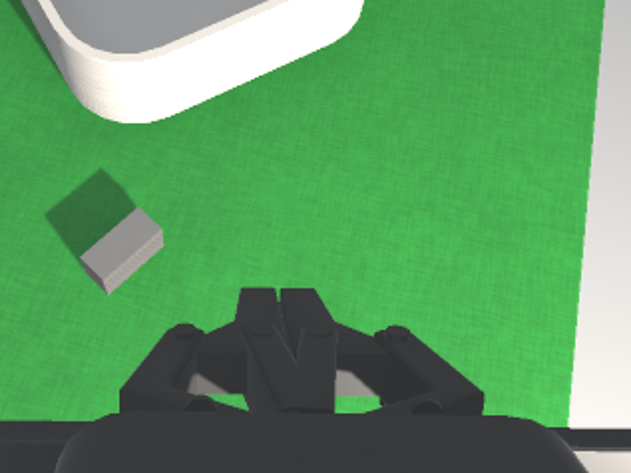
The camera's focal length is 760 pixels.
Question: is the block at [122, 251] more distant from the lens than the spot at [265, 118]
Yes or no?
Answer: no

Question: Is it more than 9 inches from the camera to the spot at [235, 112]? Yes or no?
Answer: yes

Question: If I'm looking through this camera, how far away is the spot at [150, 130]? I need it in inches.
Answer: 19.1

